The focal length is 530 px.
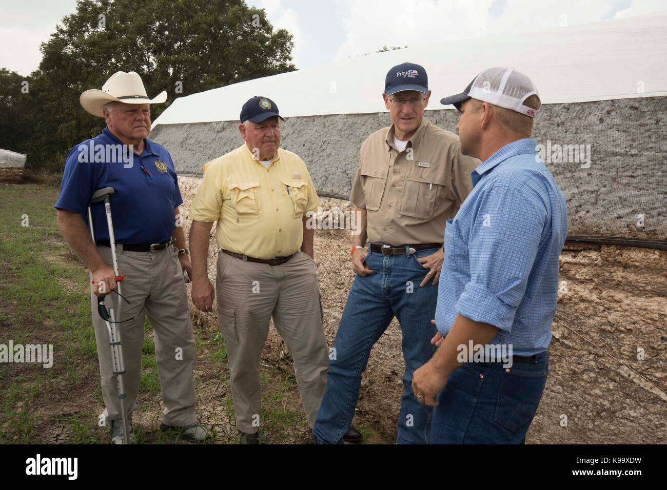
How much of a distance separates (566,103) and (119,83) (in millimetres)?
3019

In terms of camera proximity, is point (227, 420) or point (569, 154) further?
point (227, 420)

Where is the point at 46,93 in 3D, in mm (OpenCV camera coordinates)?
(-12790, -6790, 23672)

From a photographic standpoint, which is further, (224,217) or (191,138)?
(191,138)

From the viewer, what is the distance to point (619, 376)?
2.90m

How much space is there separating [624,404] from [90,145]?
11.4ft

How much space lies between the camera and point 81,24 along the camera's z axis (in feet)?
76.5

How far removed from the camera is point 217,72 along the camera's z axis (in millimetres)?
23375

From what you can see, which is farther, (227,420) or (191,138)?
(191,138)

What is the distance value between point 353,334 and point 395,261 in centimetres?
52

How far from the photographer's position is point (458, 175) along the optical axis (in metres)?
3.06

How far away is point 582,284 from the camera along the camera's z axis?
10.4 ft

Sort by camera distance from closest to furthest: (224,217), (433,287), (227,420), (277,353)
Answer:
(433,287)
(224,217)
(227,420)
(277,353)

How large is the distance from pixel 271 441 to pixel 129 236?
1.75 metres

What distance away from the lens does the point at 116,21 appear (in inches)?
894

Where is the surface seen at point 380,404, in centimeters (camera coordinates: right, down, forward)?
(36, 122, 408)

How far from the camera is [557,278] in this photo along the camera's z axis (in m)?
1.91

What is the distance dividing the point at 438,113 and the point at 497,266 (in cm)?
282

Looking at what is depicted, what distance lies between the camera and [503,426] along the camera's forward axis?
192 centimetres

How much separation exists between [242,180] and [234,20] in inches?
889

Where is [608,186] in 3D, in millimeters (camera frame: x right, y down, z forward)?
(1644, -351, 3168)

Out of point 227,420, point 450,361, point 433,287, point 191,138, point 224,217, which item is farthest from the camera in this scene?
point 191,138

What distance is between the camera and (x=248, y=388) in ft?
11.9
